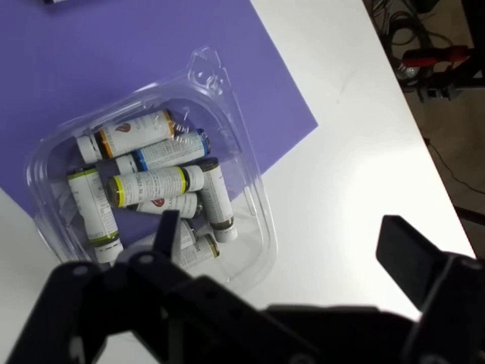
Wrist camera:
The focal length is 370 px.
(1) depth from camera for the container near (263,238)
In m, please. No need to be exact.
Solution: 0.39 metres
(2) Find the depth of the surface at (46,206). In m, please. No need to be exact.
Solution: 0.29 metres
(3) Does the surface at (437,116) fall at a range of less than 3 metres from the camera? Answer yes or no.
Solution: yes
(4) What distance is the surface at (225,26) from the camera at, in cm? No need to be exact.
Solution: 32 centimetres
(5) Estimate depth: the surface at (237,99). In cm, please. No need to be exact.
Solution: 34 centimetres
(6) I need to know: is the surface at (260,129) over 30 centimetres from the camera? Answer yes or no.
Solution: yes
